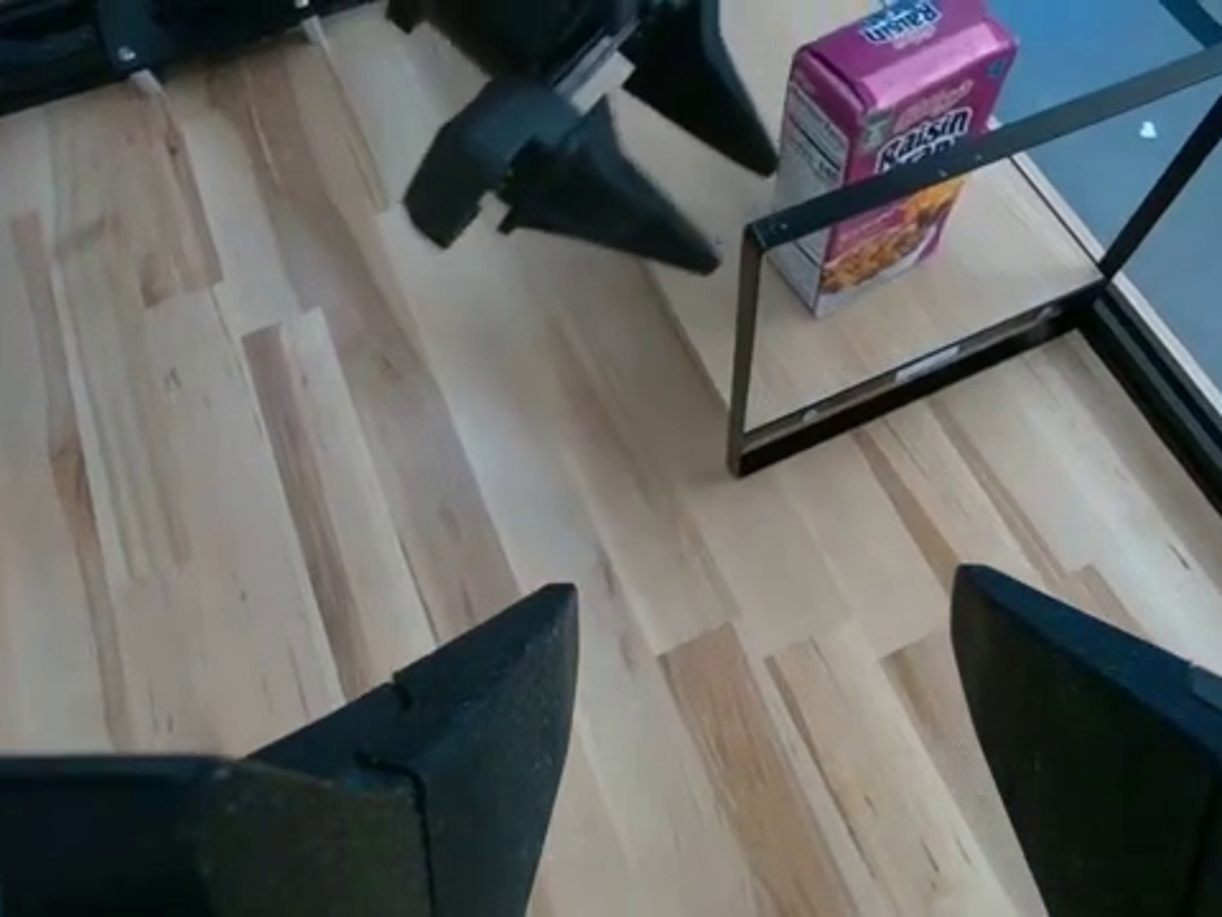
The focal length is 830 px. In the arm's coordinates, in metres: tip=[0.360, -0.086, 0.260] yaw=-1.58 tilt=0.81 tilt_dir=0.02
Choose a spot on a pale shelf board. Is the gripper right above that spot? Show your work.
Pale shelf board: pixel (994, 266)
Where the gripper would land: (733, 780)
Offset right in the image ≈ 0.128 m
Offset up in the image ≈ 0.227 m
Image right, in the arm's axes = (cos(yaw), sin(yaw)) = (cos(-1.58), sin(-1.58)) = (-0.009, -1.000)
Image up, in the arm's axes = (-sin(yaw), cos(yaw)) = (1.000, -0.009)
Move = offset right · image right + offset up · image up = 0.128 · (-0.009, -1.000) + 0.227 · (1.000, -0.009) = (0.226, -0.130) m
Goal = tip + move = (0.360, -0.086) + (0.226, -0.130) = (0.586, -0.216) m
Length of the move = √(0.226² + (-0.130)²) = 0.261 m
Lined up (within 0.02 m)? 0.261 ≥ 0.02, so no
